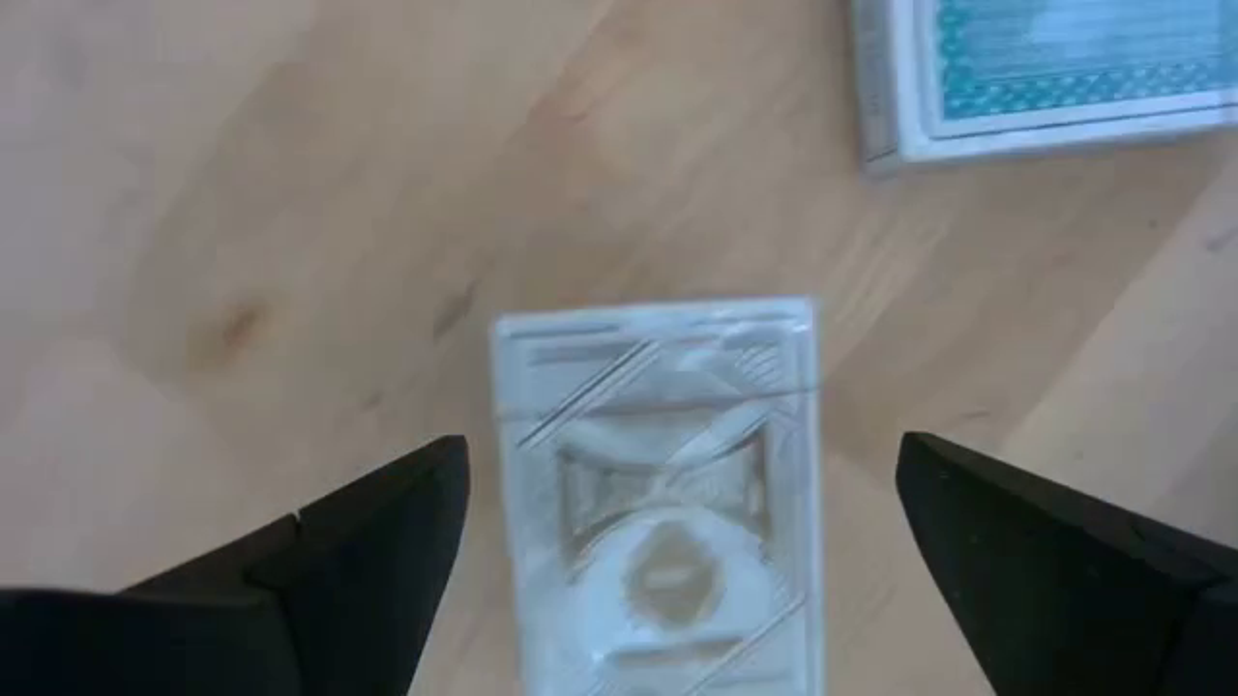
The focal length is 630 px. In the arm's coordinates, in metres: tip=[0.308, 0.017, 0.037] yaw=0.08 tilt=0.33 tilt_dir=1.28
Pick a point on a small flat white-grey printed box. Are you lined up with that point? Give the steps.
Small flat white-grey printed box: pixel (658, 492)
Where the gripper would land: (660, 436)
Gap right in the image ≈ 0.000 m
Gap up in the image ≈ -0.012 m
Image right, in the arm's axes = (cos(yaw), sin(yaw)) = (cos(0.08), sin(0.08)) = (0.997, 0.080)
Image up, in the arm's axes = (-sin(yaw), cos(yaw)) = (-0.080, 0.997)
Move = gap right × image right + gap up × image up = 0.000 × (0.997, 0.080) + (-0.012) × (-0.080, 0.997) = (0.001, -0.012) m
New position = tip + move = (0.308, 0.017) + (0.001, -0.012) = (0.309, 0.005) m
Length of the move = √(0.001² + (-0.012)²) = 0.012 m
Lined up (within 0.02 m)? 0.012 < 0.02, so yes
